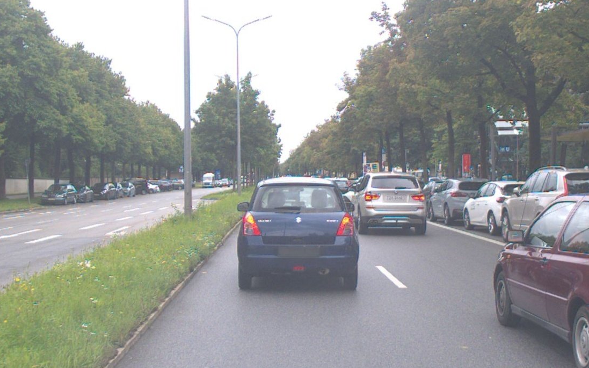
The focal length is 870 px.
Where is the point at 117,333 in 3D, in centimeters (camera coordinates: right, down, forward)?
(-153, 123, 753)

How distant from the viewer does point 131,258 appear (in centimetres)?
1260

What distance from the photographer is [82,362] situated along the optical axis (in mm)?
6148

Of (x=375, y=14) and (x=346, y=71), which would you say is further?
(x=346, y=71)

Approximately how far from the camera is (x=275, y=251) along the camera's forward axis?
1104 cm

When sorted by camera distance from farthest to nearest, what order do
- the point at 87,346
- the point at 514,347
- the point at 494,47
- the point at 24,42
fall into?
the point at 24,42 > the point at 494,47 > the point at 514,347 > the point at 87,346

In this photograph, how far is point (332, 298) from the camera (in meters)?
11.1

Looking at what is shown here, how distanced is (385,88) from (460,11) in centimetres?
2510

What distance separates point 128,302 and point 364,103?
5310cm

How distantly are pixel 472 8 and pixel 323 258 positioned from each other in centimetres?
1750

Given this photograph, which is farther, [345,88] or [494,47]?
[345,88]

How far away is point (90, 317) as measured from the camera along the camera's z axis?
7.67 meters

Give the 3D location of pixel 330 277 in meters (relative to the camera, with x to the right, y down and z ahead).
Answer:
(0.47, 1.15, 11.23)

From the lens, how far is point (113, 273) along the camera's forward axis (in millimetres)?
10335

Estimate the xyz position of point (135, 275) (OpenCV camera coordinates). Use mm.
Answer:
(-1978, 1086, 10813)

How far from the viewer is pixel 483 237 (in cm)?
2242

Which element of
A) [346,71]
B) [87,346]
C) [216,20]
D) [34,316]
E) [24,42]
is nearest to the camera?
[87,346]

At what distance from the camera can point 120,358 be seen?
7.10m

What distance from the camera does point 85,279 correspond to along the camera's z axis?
30.7 ft

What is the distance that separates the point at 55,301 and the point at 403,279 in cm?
657

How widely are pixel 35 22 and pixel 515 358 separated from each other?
5747 cm

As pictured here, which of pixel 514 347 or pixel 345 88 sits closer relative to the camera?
pixel 514 347

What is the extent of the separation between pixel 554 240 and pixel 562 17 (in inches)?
584
